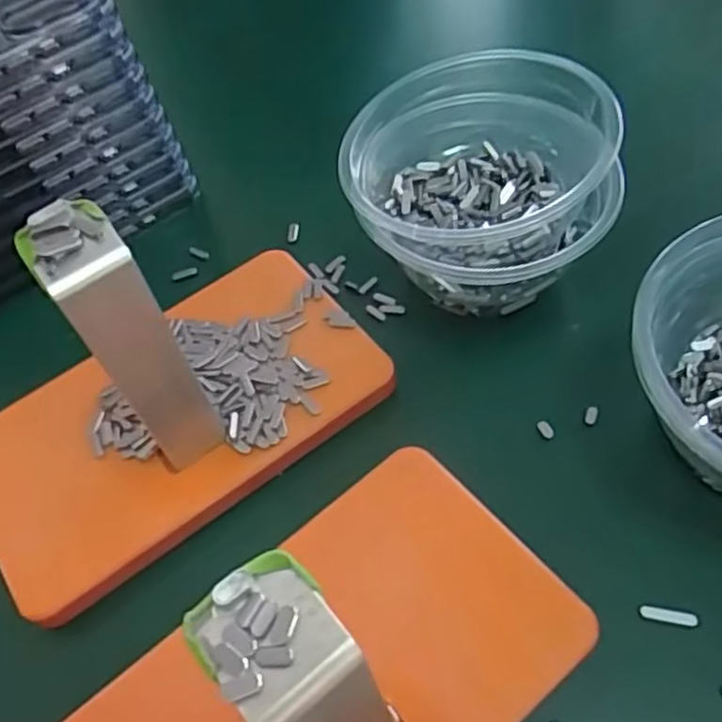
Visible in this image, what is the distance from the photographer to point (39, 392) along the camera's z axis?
13.09 inches

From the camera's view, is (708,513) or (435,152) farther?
(435,152)

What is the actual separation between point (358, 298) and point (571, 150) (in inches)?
4.61

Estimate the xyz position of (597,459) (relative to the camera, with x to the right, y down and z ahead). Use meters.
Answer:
(0.096, 0.040, 0.301)

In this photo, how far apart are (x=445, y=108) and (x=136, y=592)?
0.827ft

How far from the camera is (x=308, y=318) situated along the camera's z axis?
0.336 metres

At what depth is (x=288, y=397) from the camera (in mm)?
313

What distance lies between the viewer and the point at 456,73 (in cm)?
33.5

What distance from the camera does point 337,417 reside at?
31.0cm

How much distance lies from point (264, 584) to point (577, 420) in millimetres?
190

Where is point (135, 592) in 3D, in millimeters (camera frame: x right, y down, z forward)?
(-93, 95, 306)

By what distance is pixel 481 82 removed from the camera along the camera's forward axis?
0.339m

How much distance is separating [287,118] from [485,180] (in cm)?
37.6

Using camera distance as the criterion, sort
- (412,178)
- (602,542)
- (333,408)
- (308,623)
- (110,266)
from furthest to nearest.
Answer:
(412,178) > (333,408) > (602,542) > (110,266) > (308,623)

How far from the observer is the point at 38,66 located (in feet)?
1.031

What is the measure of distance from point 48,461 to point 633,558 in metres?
0.238

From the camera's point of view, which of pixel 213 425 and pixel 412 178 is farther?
pixel 412 178

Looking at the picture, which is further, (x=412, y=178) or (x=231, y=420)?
(x=412, y=178)

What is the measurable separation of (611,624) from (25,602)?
0.701ft

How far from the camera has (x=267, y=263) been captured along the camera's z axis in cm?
35.7

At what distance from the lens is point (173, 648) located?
26.1cm

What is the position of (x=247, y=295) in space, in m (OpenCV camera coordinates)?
(-0.054, -0.031, 0.352)

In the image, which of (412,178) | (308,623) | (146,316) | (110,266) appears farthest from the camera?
(412,178)
